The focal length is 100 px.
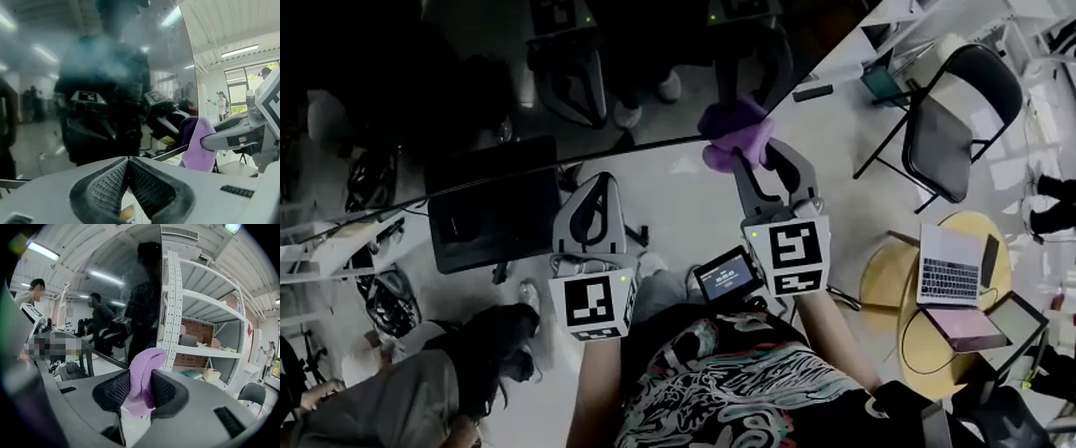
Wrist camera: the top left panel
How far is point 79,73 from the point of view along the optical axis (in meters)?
0.116

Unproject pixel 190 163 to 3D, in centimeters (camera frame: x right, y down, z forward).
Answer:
(10.4, 10.4, 19.1)

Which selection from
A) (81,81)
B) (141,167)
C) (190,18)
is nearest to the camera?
(141,167)

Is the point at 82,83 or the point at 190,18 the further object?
the point at 190,18

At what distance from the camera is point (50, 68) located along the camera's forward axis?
0.325ft

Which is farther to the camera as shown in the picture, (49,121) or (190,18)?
(190,18)

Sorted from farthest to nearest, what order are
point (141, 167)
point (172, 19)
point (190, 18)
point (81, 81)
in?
1. point (190, 18)
2. point (172, 19)
3. point (81, 81)
4. point (141, 167)

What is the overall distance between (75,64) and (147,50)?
12.2 centimetres

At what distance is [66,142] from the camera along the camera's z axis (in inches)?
4.48

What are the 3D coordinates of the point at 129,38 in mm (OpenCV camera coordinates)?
(-15, -119, 144)

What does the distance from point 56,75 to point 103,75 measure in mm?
64

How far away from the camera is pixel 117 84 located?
0.457 feet

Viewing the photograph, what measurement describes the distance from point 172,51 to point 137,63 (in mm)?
94

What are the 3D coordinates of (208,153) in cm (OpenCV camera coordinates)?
(13.3, 8.0, 17.7)

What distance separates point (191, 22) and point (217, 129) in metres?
2.669

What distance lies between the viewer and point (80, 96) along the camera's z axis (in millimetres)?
119

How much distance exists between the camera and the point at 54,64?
0.100 metres

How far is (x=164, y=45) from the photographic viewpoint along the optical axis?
179 mm

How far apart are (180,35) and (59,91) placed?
0.271 m

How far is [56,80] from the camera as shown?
0.338ft

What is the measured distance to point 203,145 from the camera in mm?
177

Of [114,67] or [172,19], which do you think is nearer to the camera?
[114,67]
